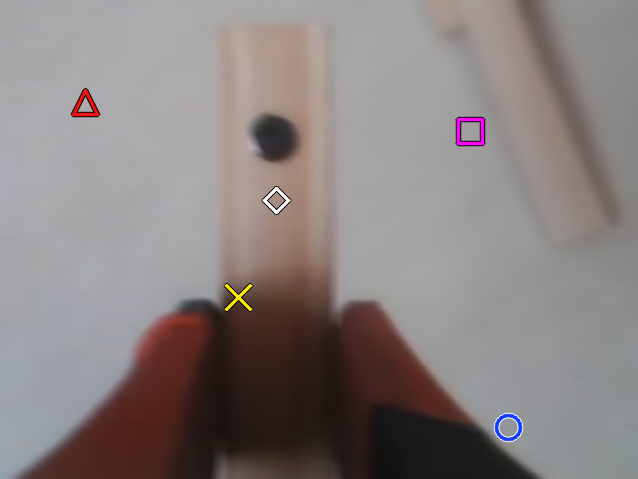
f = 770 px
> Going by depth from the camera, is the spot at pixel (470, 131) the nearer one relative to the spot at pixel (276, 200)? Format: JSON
{"result": false}
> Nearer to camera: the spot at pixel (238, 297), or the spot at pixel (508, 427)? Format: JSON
{"result": "spot at pixel (238, 297)"}
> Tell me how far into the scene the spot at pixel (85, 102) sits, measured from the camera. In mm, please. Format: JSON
{"result_mm": 288}
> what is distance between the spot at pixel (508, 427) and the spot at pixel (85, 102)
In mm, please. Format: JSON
{"result_mm": 186}
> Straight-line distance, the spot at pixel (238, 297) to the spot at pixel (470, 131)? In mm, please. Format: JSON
{"result_mm": 175}
